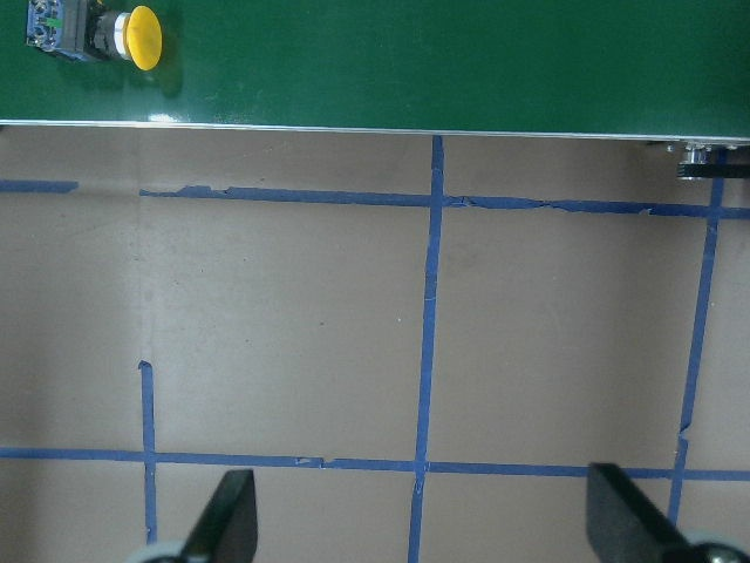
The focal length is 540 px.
1. For the hand to aim right at the yellow button, up or down according to its camera?
up
2. Is the yellow button left or right of the robot hand?
left
3. remaining fingertip advance to the yellow button in centimeters?
22.2
